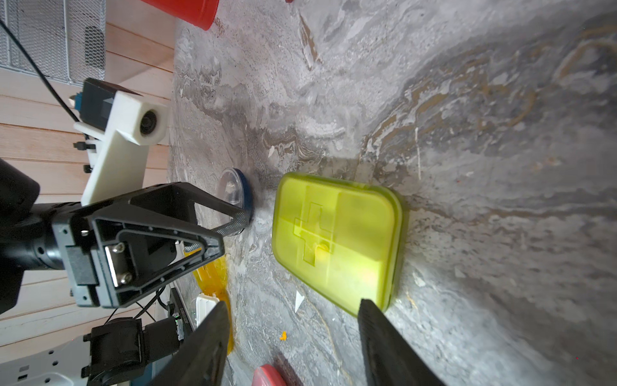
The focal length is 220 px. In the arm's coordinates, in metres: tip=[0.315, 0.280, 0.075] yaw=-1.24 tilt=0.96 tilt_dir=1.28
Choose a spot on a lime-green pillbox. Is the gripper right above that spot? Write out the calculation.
Lime-green pillbox: at (336, 236)
Going straight down, the gripper lands at: (352, 288)
Error right in the picture ≈ -0.010 m
Error up in the picture ≈ 0.026 m
Picture right, in the arm's axes = (cos(yaw), sin(yaw)) = (cos(-1.24), sin(-1.24)) = (0.325, -0.946)
Picture up, in the arm's axes = (-sin(yaw), cos(yaw)) = (0.946, 0.325)
Move = error right × picture right + error up × picture up = -0.010 × (0.325, -0.946) + 0.026 × (0.946, 0.325) = (0.021, 0.018) m
Target = tip + move = (0.315, 0.280) + (0.021, 0.018) = (0.336, 0.298) m
Length of the move = √(0.021² + 0.018²) = 0.028 m
Lined up (within 0.02 m)? 0.028 ≥ 0.02, so no
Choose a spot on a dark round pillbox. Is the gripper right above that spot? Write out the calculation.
Dark round pillbox: at (233, 190)
Going straight down, the gripper lands at: (352, 288)
Error right in the picture ≈ -0.166 m
Error up in the picture ≈ 0.055 m
Picture right, in the arm's axes = (cos(yaw), sin(yaw)) = (cos(-1.24), sin(-1.24)) = (0.325, -0.946)
Picture up, in the arm's axes = (-sin(yaw), cos(yaw)) = (0.946, 0.325)
Move = error right × picture right + error up × picture up = -0.166 × (0.325, -0.946) + 0.055 × (0.946, 0.325) = (-0.002, 0.175) m
Target = tip + move = (0.315, 0.280) + (-0.002, 0.175) = (0.313, 0.455) m
Length of the move = √((-0.002)² + 0.175²) = 0.175 m
Lined up (within 0.02 m)? 0.175 ≥ 0.02, so no
